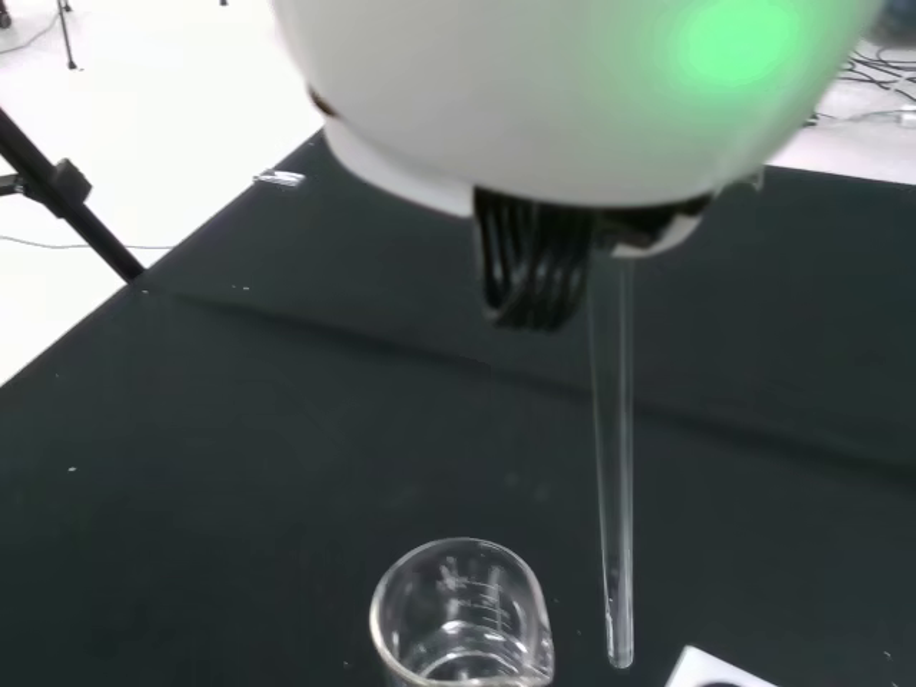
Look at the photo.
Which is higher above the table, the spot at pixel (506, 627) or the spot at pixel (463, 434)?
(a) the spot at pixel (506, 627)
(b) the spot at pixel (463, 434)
a
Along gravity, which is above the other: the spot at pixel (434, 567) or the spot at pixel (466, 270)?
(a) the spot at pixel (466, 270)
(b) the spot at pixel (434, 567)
b
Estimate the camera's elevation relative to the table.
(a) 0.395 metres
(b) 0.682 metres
a
